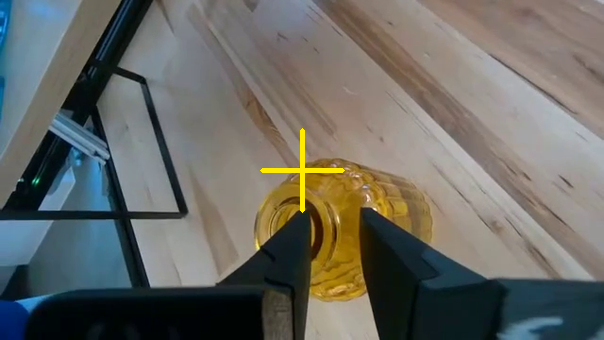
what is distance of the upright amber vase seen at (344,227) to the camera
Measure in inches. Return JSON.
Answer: {"answer_in": 4}
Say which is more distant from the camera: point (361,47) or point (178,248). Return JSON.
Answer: {"answer": "point (178,248)"}
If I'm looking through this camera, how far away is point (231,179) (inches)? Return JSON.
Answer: {"answer_in": 11}
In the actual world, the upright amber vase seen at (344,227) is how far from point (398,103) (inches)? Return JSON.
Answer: {"answer_in": 5}
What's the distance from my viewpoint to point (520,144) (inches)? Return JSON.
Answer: {"answer_in": 6}
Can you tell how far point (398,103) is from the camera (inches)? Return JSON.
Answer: {"answer_in": 8}
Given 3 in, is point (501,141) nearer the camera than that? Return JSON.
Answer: {"answer": false}
